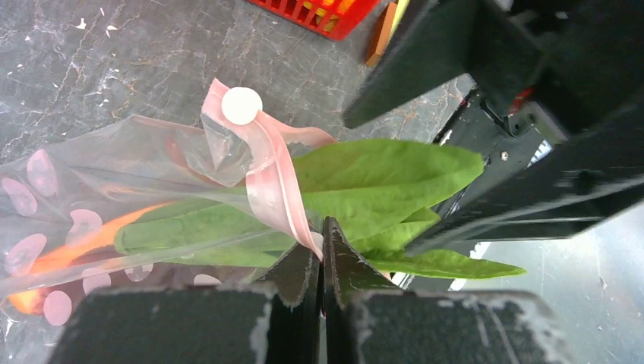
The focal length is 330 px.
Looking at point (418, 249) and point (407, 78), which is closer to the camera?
point (418, 249)

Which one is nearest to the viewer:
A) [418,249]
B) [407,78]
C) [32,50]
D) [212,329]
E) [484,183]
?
[212,329]

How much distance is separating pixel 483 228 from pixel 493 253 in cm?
28.8

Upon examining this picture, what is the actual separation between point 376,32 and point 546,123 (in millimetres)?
266

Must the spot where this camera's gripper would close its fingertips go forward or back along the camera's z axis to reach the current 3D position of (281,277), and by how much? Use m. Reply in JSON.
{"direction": "back", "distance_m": 0.066}

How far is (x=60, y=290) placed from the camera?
0.932ft

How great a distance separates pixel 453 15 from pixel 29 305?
0.39 metres

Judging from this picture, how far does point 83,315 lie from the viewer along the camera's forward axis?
0.106 feet

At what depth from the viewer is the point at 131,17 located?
1.051 ft

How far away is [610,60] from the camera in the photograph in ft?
0.35

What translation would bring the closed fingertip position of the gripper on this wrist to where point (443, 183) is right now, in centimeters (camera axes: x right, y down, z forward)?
(6.9, -1.9, 3.9)

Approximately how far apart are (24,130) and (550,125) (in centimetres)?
40.5

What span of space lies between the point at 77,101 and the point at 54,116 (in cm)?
2.4

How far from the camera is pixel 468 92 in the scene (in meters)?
0.41

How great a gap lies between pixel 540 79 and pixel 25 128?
15.60 inches

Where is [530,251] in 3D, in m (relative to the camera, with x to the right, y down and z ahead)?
(0.258, 0.087, 0.413)

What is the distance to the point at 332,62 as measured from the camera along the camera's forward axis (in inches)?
14.47

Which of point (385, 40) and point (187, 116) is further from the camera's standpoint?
point (385, 40)

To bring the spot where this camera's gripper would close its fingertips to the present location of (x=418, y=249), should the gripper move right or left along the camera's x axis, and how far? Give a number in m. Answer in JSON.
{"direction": "right", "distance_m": 0.044}

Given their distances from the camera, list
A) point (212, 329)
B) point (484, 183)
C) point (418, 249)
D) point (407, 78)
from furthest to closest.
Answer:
1. point (484, 183)
2. point (407, 78)
3. point (418, 249)
4. point (212, 329)

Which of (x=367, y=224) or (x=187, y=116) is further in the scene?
(x=187, y=116)

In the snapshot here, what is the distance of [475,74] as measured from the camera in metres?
0.18

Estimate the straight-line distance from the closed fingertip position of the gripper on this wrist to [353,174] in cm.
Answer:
5.3

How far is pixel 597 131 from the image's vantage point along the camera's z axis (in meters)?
0.10

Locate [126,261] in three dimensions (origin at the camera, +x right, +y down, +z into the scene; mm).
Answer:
(-169, 66, 273)

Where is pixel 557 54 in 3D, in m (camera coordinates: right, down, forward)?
(0.088, -0.049, 0.124)

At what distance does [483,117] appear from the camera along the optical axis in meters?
0.41
